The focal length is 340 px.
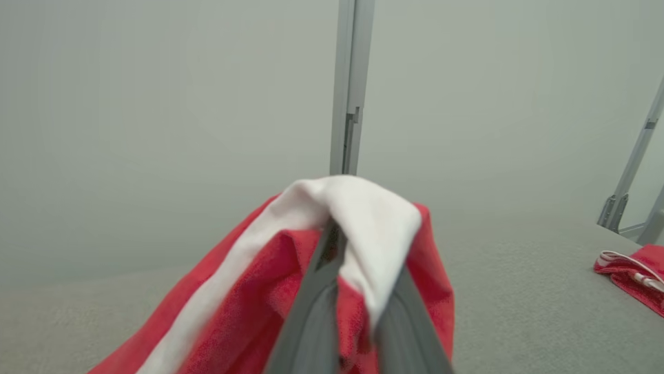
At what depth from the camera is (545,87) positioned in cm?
81.4

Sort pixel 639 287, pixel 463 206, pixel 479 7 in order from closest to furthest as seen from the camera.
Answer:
pixel 639 287 < pixel 479 7 < pixel 463 206

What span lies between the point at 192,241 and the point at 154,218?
85 mm

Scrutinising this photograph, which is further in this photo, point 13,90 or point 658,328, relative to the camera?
point 13,90

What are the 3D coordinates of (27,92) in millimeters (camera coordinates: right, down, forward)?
(-449, -139, 526)

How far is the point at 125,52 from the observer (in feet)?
1.784

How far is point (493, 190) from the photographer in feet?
2.978

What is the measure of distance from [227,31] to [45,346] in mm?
485

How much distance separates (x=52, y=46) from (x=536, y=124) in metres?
1.009

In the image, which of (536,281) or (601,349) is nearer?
(601,349)

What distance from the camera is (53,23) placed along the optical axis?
0.503 meters

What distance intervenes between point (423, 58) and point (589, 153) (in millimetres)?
670

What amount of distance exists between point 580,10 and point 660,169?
644 millimetres

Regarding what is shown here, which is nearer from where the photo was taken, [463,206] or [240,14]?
[240,14]

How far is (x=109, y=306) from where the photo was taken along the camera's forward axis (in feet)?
1.159

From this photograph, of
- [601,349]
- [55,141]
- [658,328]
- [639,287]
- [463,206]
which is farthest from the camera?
[463,206]

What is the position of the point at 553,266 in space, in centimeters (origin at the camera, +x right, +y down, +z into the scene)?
(30.5, 10.9, 43.4)

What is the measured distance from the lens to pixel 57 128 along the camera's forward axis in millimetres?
556

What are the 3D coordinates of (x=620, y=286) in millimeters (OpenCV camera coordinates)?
(373, 128, 393)

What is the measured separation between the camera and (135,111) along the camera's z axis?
0.581m

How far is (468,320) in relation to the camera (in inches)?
13.15

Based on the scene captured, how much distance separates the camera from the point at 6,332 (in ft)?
1.053

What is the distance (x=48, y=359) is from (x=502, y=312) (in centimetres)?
42.5
